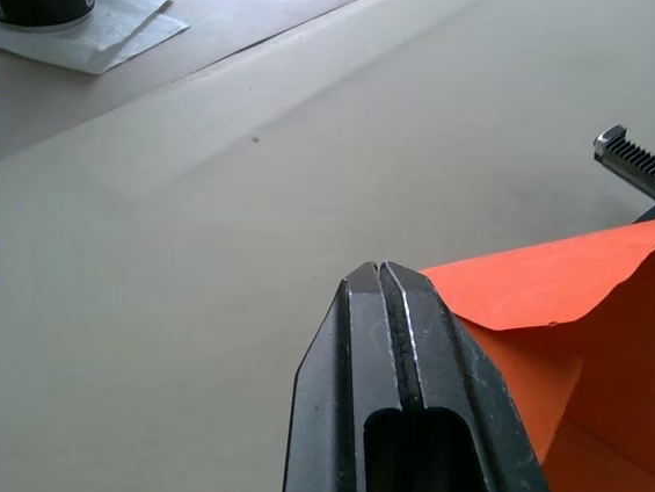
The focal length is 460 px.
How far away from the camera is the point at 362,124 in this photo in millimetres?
229

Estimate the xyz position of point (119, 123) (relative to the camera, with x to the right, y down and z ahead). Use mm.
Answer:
(-94, -55, 210)

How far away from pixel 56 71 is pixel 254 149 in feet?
0.366

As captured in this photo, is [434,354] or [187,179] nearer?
[434,354]

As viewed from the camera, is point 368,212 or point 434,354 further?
point 368,212

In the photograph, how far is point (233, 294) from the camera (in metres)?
0.157

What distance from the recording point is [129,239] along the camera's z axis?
168mm

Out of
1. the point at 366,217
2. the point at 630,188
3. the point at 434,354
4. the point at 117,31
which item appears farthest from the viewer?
the point at 117,31

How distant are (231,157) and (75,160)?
63 mm

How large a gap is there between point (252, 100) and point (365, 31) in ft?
0.350

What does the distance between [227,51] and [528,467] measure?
258 mm

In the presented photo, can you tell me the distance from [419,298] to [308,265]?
9.7 cm

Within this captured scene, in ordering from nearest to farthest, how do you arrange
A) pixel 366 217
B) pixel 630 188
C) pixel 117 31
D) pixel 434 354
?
1. pixel 434 354
2. pixel 366 217
3. pixel 630 188
4. pixel 117 31

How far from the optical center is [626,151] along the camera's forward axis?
0.186 metres

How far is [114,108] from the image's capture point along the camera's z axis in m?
0.217

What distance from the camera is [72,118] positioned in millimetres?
209

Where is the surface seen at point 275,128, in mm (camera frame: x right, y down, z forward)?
(-25, -56, 220)

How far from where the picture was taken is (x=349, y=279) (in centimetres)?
8.6

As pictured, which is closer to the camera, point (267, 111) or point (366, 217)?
point (366, 217)

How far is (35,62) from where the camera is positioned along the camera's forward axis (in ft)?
0.762

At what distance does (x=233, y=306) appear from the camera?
0.503ft

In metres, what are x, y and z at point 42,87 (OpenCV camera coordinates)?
(-0.135, -0.075, 0.221)

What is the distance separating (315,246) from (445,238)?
0.053m
